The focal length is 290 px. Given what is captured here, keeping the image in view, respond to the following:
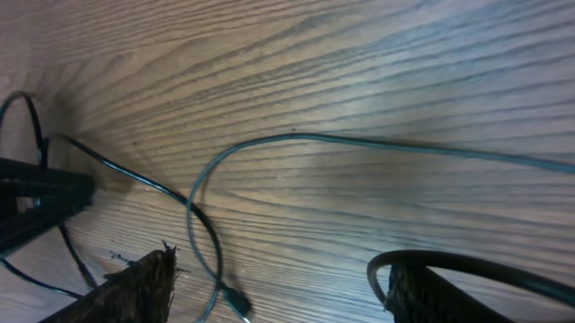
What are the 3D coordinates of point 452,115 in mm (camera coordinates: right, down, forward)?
(95, -25, 163)

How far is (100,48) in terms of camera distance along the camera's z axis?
0.266 metres

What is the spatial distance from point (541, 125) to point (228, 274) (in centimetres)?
23.4

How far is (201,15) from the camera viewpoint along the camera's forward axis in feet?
0.716

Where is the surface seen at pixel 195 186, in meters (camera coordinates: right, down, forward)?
(-0.075, 0.022, 0.244)

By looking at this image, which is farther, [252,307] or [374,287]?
[252,307]

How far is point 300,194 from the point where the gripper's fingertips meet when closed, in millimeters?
114

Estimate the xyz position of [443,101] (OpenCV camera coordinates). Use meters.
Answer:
(0.090, -0.033, 0.164)

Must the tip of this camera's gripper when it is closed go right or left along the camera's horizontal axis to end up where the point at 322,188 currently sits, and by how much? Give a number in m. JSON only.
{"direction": "right", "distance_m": 0.026}

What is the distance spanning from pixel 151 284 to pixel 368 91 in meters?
0.154

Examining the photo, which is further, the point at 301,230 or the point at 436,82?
the point at 301,230

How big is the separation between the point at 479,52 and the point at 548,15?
3.1 cm

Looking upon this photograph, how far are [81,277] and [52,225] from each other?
0.129 metres

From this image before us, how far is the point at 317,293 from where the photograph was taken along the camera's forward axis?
0.214m

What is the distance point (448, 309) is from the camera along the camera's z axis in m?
0.063

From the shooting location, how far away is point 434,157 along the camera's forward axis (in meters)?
0.170

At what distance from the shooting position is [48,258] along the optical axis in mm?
354

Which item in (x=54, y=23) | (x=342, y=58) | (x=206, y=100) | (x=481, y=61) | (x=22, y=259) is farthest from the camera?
(x=22, y=259)

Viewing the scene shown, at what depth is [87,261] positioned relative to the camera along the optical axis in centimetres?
32.3

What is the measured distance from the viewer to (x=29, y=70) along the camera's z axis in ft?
1.026

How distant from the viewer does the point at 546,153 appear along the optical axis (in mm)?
149

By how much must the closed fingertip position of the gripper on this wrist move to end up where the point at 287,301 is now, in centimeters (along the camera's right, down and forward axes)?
(0.3, 7.6, 13.1)

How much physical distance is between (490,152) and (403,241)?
7.2 cm

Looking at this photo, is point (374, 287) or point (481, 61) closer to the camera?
point (481, 61)

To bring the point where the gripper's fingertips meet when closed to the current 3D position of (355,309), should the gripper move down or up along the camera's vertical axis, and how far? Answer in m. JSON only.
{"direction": "down", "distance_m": 0.070}

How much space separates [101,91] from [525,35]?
12.60 inches

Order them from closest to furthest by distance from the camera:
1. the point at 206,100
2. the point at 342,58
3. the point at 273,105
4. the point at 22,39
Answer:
the point at 342,58
the point at 273,105
the point at 206,100
the point at 22,39
